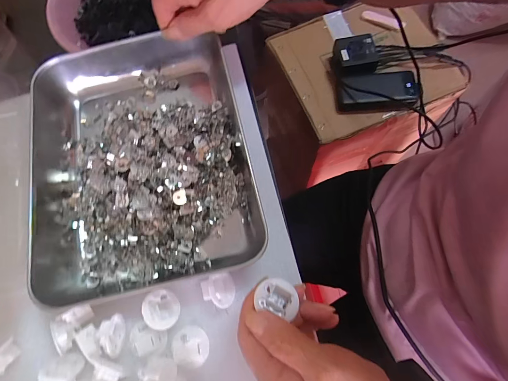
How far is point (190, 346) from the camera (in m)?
0.254
